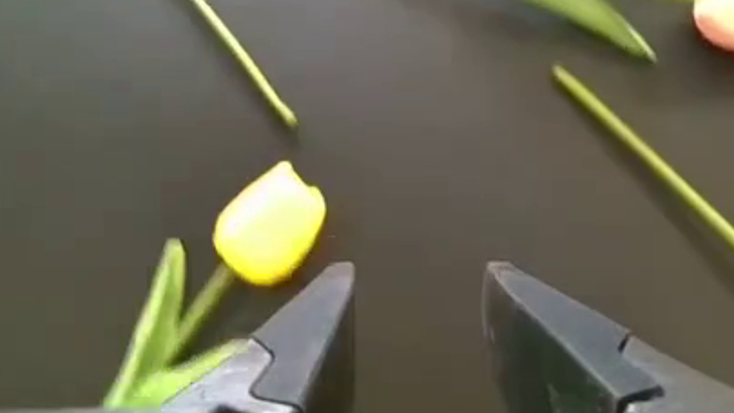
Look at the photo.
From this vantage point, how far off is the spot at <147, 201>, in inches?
Estimated at 10.6 inches.
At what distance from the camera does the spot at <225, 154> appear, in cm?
27.1 centimetres or so.
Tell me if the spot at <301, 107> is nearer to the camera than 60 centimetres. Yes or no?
yes
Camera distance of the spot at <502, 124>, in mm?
Close to 257 millimetres.
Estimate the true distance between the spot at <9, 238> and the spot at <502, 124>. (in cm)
I get 23.2 centimetres.
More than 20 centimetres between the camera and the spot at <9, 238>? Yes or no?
yes
